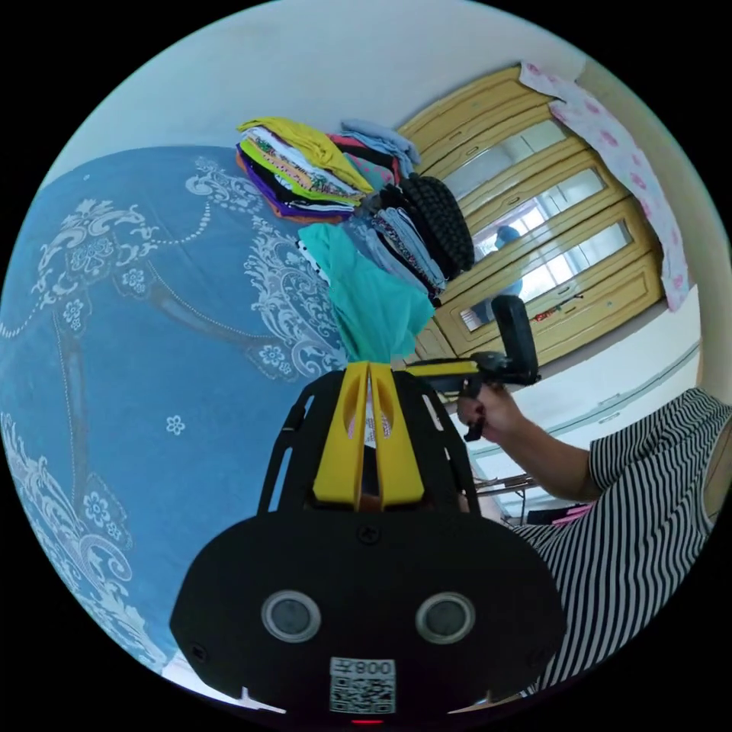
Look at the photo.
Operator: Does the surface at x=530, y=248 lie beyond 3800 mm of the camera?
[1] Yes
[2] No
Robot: [2]
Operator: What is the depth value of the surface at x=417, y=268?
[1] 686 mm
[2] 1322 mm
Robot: [2]
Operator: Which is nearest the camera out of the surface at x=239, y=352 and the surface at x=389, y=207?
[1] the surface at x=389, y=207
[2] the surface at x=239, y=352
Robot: [2]
